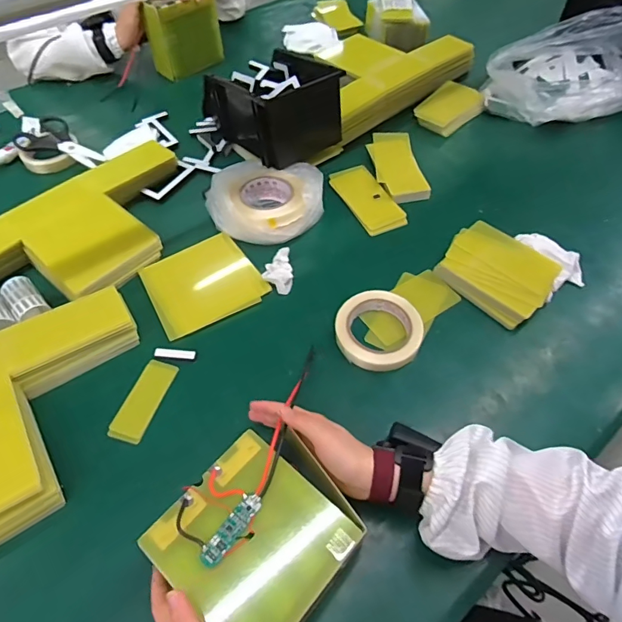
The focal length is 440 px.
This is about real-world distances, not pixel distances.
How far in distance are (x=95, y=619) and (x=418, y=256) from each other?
1.904 ft

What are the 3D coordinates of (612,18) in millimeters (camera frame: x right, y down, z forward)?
(555, -537, 815)

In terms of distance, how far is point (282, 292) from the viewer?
0.630m

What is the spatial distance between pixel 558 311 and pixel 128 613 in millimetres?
611

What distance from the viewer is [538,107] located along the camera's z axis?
810 mm

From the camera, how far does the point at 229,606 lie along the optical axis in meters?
0.352

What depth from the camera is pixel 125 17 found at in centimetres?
88.1

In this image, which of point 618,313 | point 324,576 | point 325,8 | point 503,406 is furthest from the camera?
point 325,8

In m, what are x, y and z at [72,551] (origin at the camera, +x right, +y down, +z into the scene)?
(-0.240, 0.242, 0.446)

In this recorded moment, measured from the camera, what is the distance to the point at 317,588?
364 millimetres

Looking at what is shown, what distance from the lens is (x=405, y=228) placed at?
2.305ft

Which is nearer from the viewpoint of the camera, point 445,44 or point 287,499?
point 287,499

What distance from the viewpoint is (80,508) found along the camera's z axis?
469 mm

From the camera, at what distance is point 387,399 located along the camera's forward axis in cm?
53.9

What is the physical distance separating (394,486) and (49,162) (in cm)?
80.1

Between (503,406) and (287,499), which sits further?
(503,406)

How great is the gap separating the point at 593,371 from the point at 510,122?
55.2 cm

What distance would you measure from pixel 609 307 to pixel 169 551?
2.006 feet

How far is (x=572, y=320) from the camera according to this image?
0.595 metres

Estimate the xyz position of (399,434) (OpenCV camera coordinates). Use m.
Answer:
(0.093, 0.131, 0.470)

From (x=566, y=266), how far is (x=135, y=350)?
596 mm

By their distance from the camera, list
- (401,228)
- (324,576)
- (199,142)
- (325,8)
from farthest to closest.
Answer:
(325,8), (199,142), (401,228), (324,576)

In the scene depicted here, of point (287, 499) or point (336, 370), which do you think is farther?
point (336, 370)
